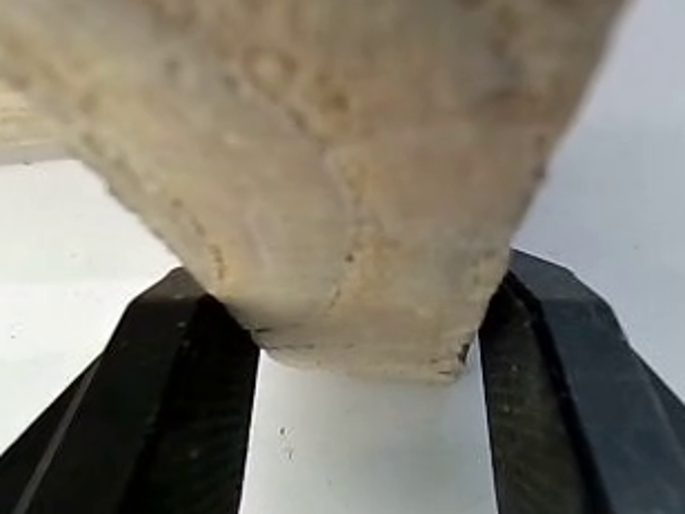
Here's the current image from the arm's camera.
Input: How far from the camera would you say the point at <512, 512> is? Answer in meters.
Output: The camera is separated from the point at <512, 512> by 0.070 m.
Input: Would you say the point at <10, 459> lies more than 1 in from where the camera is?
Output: Yes
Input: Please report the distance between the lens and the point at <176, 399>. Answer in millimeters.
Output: The point at <176, 399> sits 65 mm from the camera.
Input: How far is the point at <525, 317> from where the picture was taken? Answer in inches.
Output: The point at <525, 317> sits 2.7 in from the camera.
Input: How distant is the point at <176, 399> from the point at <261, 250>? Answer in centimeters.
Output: Measured point to point, the point at <261, 250> and the point at <176, 399> are 1.6 cm apart.
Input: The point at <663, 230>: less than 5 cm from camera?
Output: No
